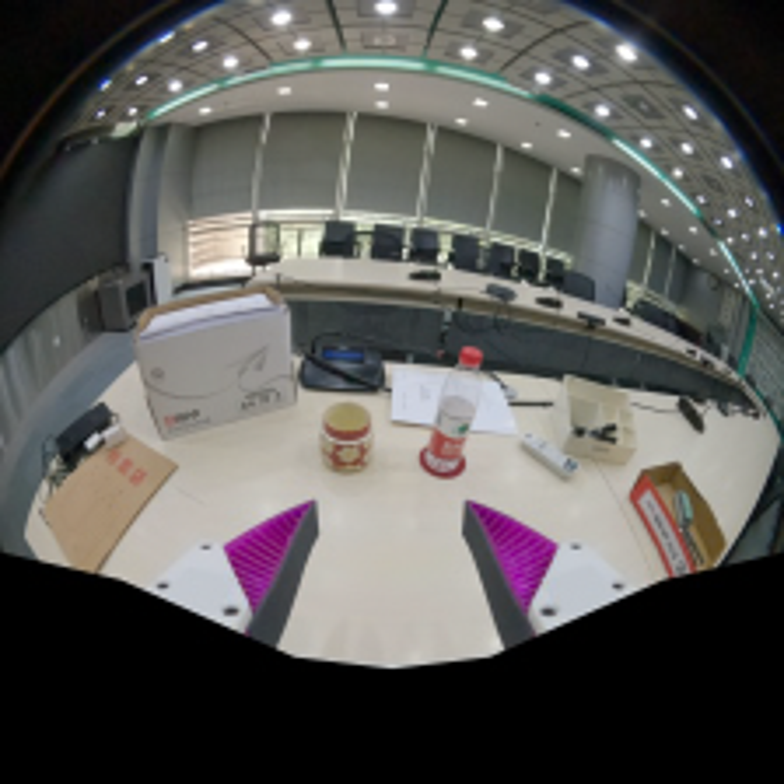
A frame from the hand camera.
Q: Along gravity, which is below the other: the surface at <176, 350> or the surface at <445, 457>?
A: It's the surface at <445, 457>.
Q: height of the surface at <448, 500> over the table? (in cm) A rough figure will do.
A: Its height is 0 cm.
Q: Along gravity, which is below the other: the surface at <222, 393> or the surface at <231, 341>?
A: The surface at <222, 393> is lower.
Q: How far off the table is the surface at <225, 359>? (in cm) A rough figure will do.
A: Its height is 15 cm.
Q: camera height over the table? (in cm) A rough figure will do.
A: The camera is at 40 cm.
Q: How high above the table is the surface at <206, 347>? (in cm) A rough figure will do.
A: Its height is 18 cm.
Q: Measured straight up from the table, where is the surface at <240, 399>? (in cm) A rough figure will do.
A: Its height is 6 cm.
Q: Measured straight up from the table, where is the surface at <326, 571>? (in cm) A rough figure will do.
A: Its height is 0 cm.
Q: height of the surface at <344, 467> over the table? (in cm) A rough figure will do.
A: It's 2 cm up.
